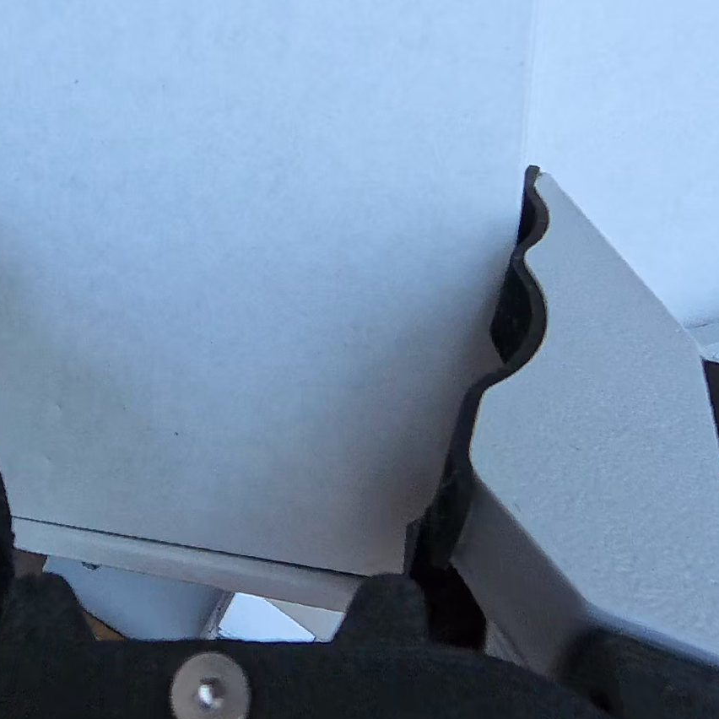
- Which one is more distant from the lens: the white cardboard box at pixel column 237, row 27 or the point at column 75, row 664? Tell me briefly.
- The white cardboard box at pixel column 237, row 27 is the more distant one.
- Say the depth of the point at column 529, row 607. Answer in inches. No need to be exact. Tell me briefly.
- Roughly 3 inches.
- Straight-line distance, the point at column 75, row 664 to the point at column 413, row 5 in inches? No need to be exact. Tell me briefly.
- Looks like 4 inches.
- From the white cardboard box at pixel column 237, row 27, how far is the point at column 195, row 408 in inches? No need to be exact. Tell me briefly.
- I'd say 3 inches.
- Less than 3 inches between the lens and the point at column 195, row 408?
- Nope.
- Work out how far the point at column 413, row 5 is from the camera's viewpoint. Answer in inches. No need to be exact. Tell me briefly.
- 4 inches from the camera.
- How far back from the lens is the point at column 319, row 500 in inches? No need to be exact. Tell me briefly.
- Maybe 5 inches.
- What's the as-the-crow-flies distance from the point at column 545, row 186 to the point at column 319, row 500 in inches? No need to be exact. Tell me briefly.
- About 3 inches.
